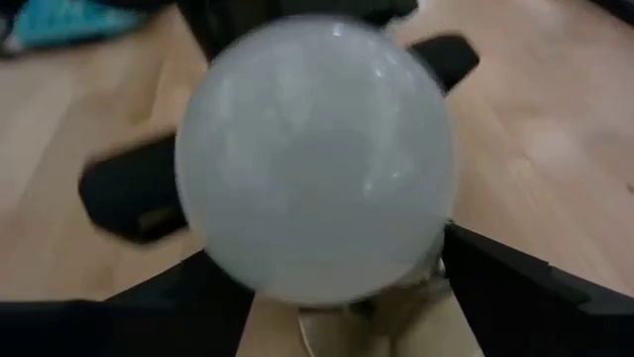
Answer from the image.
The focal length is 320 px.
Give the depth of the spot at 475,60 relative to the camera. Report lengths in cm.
The camera is 16.8 cm from the spot at 475,60.
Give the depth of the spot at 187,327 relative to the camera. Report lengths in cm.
The camera is 6.1 cm from the spot at 187,327.
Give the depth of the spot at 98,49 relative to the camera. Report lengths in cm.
The camera is 37.2 cm from the spot at 98,49.
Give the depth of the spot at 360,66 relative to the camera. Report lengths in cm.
The camera is 7.0 cm from the spot at 360,66.
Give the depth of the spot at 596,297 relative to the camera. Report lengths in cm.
The camera is 6.0 cm from the spot at 596,297.
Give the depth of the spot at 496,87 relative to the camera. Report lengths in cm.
The camera is 29.7 cm from the spot at 496,87.
